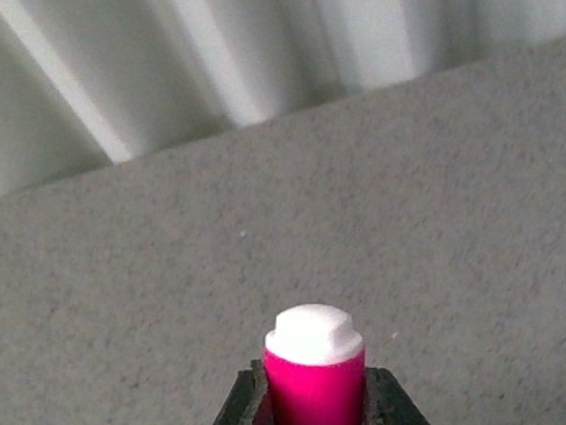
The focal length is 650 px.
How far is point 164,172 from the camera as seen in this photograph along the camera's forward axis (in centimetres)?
52.0

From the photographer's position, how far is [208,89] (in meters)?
0.530

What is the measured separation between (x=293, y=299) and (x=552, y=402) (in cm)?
15.8

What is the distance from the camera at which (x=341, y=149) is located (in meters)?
0.479

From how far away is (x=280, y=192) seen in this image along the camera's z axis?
46.9 centimetres

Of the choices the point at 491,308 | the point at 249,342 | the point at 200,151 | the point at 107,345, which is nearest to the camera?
the point at 491,308

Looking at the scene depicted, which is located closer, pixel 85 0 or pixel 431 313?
pixel 431 313

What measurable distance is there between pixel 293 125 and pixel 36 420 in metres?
0.281

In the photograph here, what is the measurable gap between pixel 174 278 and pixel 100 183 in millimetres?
134

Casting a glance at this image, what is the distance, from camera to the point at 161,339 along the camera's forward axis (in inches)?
16.44

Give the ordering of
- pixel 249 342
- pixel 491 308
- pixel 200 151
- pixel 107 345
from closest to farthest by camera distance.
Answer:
pixel 491 308, pixel 249 342, pixel 107 345, pixel 200 151

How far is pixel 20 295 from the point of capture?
48.2cm

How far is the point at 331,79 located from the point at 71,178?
0.762 ft

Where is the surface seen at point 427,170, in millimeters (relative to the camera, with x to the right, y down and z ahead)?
(97, -28, 442)

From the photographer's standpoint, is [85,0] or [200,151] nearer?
[85,0]

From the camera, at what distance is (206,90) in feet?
1.751

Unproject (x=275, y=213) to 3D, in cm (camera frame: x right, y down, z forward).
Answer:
(-0.5, 0.1, 45.8)

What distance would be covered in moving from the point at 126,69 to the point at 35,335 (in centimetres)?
20.9

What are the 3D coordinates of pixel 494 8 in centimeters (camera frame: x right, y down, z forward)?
(15.7, -15.1, 49.5)

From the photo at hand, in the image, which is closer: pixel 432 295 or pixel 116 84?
pixel 432 295

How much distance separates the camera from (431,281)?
38.7 cm

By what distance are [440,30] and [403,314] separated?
0.228m

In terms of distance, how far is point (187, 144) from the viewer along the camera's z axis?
533 millimetres
